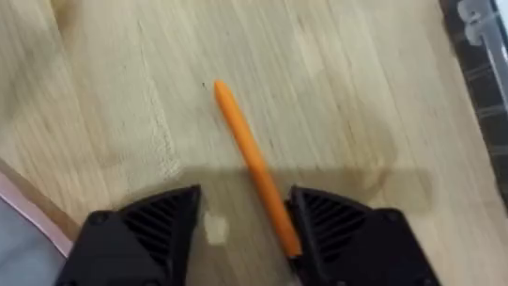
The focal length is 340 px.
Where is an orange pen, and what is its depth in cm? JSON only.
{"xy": [233, 114], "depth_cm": 20.7}
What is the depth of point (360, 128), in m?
0.212
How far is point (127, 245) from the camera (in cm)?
14.9
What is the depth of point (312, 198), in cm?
17.9
